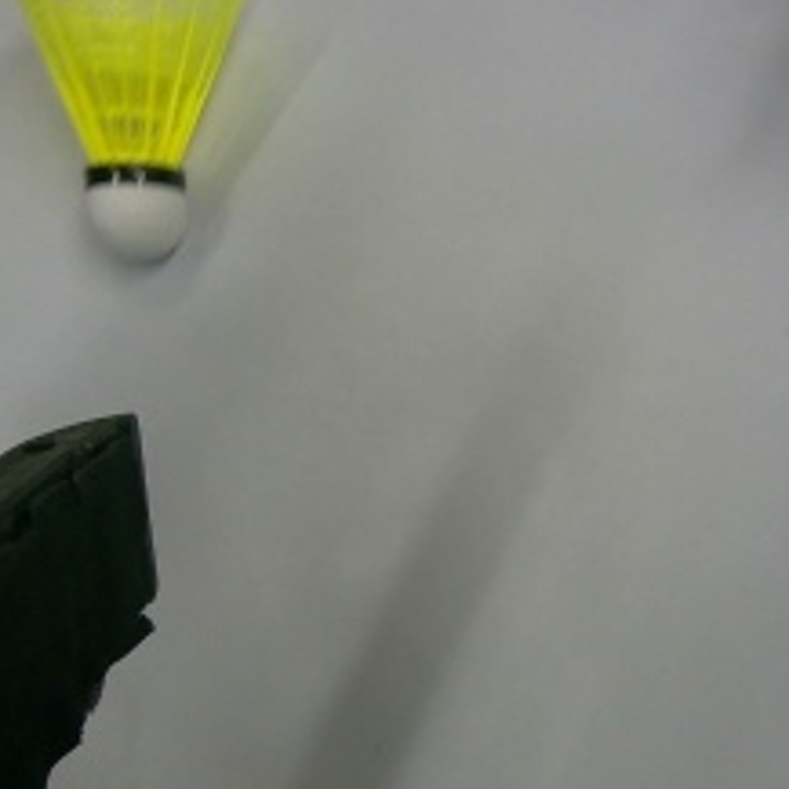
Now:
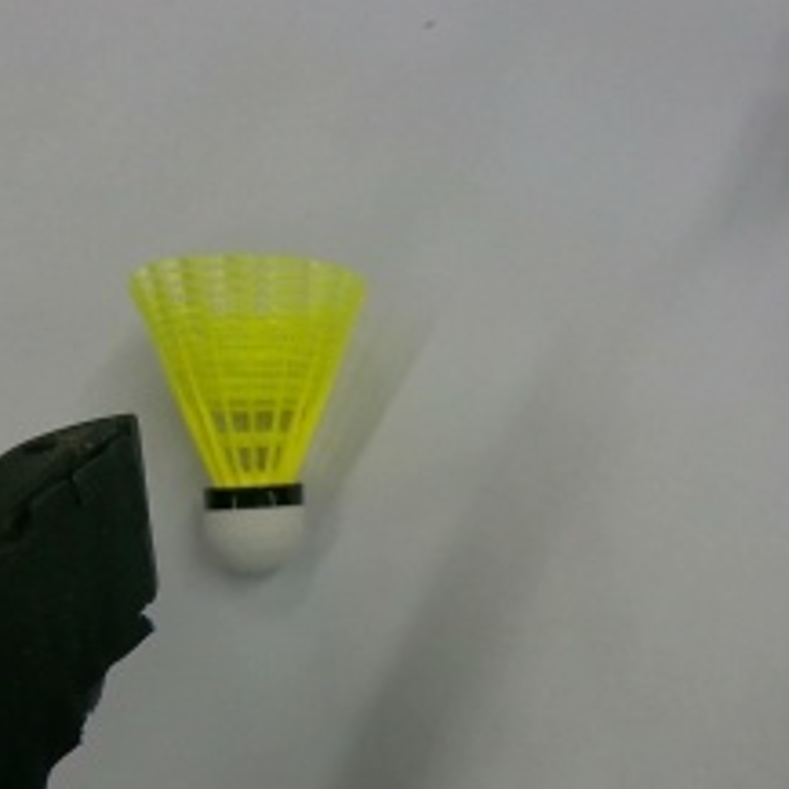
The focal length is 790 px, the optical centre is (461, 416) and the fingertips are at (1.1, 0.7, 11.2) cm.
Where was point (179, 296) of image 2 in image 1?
out of view
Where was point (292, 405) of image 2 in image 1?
[168, 82]
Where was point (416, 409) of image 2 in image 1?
[305, 119]
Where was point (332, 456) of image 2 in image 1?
[220, 160]
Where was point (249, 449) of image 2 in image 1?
[123, 122]
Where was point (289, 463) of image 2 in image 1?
[168, 144]
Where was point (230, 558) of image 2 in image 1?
[113, 239]
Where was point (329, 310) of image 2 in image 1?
out of view
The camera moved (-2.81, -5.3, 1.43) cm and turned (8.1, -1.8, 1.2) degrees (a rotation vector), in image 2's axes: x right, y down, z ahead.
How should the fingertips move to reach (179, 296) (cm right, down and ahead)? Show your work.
Match in image 1: out of view, so can't triangulate
Depth ≈ 18.9 cm
Right of the camera = (x - centre x) * depth / focal length = (179 - 461) * 18.9 / 790 = -6.7 cm
Down from the camera = (y - centre y) * depth / focal length = (296 - 416) * 18.9 / 790 = -2.9 cm
From the fingertips = (right, down, depth) - fingertips = (-6.7, -2.9, 18.9) - (1.1, 0.7, 11.2) = (-7.8, -3.6, 7.7) cm
Between the fingers? no
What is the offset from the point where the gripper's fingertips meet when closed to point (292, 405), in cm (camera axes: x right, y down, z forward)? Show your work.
Match in image 1: (168, 82)
Lens distortion: small
Corrected for the turn = (168, 82) rotated by (-8.1, 1.8, -1.2) degrees = (203, 215)
Shift in y = 215 - 405 = -190 px
Pixels from centre = 215 - 416 = -201 px
Depth = (focal length * move down - pixels from centre * move ahead) / shift = (790 * (-5.3) - (-201) * 1.43) / (-190) = (-4187 - (-287.43)) / (-190) = -3899.57 / (-190) = 20.5 cm
Right of the camera = (x - centre x) * depth / focal length = (292 - 461) * 20.5 / 790 = -4.4 cm
Down from the camera = (y - centre y) * depth / focal length = (405 - 416) * 20.5 / 790 = -0.3 cm
From the fingertips = (right, down, depth) - fingertips = (-4.4, -0.3, 20.5) - (1.1, 0.7, 11.2) = (-5.5, -1.0, 9.3) cm
Between the fingers? no
